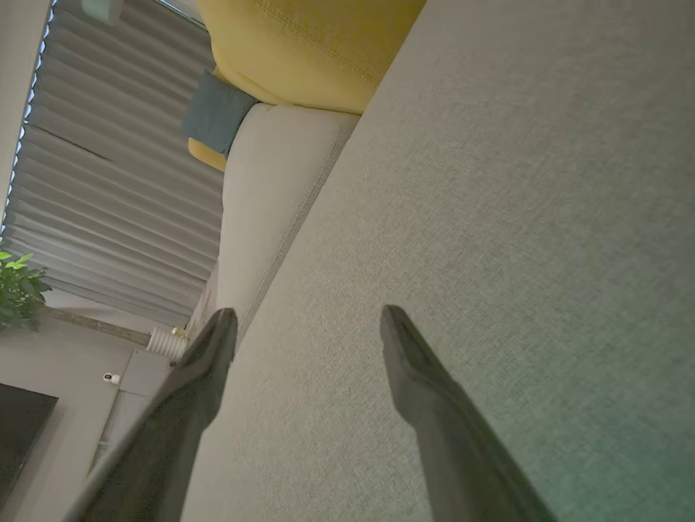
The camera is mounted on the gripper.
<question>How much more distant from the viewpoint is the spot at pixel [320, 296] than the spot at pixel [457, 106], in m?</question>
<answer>0.051m</answer>
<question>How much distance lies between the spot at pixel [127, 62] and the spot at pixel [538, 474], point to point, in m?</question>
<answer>3.912m</answer>
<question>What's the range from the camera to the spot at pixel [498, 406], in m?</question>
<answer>0.137m</answer>
